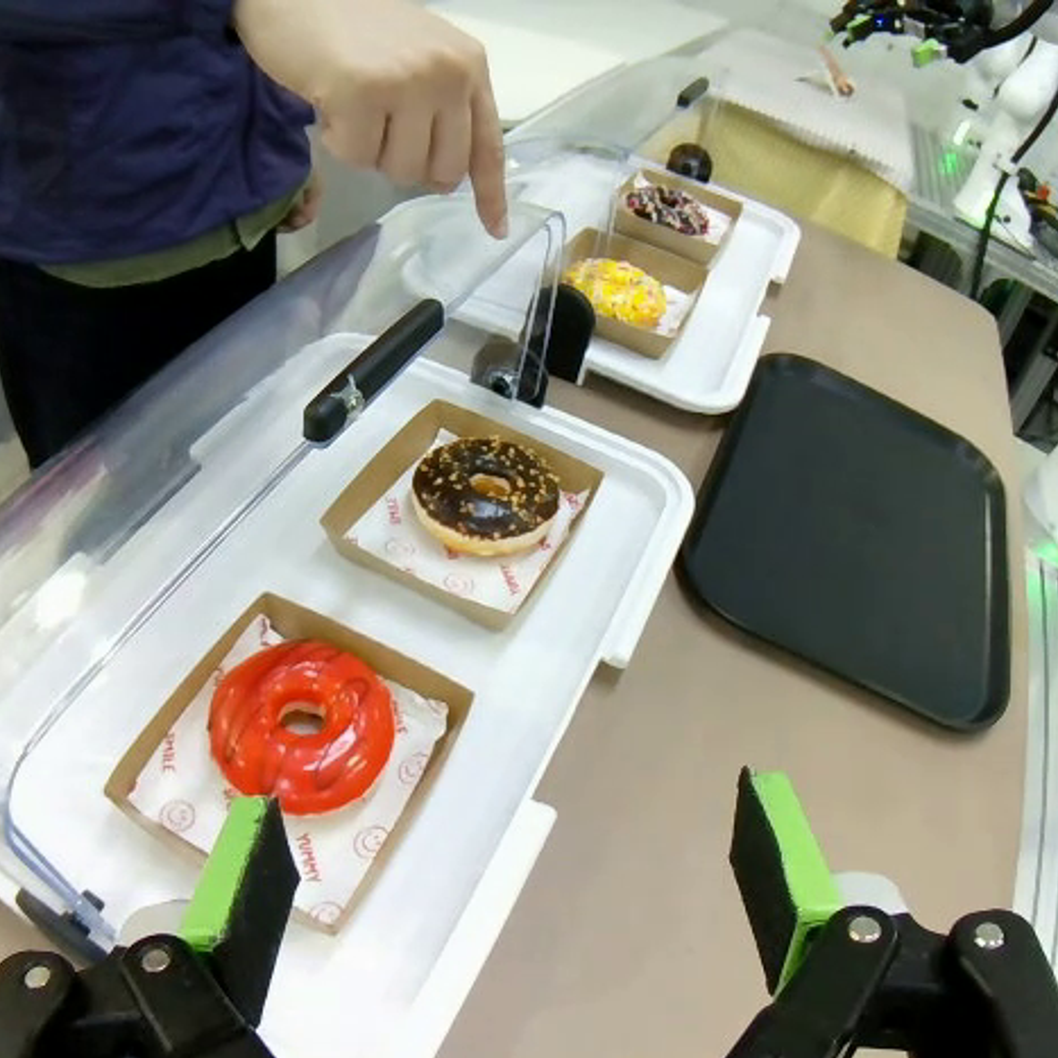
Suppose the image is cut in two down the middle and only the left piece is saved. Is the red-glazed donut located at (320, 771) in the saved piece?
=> yes
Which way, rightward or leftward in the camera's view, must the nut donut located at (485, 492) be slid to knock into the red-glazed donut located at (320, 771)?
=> leftward
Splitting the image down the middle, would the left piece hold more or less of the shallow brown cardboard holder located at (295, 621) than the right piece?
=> more
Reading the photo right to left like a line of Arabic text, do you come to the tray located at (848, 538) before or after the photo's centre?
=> before
